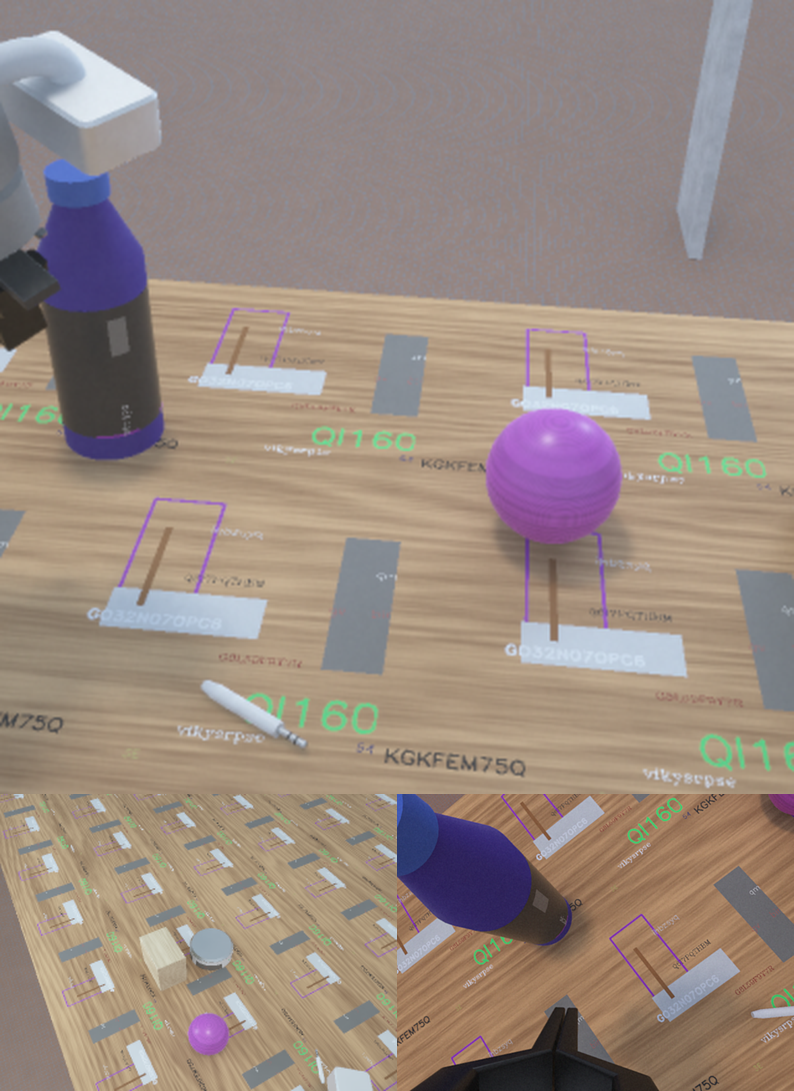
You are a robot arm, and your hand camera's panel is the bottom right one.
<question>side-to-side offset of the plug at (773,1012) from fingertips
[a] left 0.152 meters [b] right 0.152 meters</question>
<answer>[b] right 0.152 meters</answer>
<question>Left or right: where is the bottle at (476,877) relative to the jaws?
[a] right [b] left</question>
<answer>[b] left</answer>
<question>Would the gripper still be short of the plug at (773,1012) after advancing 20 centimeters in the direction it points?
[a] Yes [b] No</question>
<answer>[b] No</answer>
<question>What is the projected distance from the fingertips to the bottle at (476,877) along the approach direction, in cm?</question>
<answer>1.6 centimeters.</answer>
